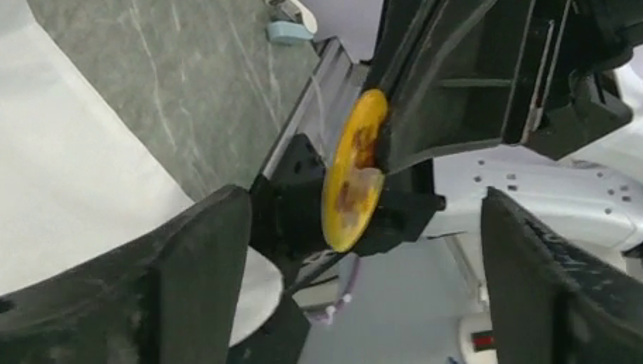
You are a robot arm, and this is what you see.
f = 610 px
Input: How much distance separates the camera from point (205,123)? Roughly is fine.
Output: 51cm.
Input: Of point (536,323) and point (137,153), which one is farther from the camera?
Output: Point (137,153).
Input: Is point (405,96) nearer than 26cm to the camera or not?
Output: Yes.
Input: Compare the depth of point (508,316) and point (162,196); which is closer to the camera?
Output: Point (508,316).
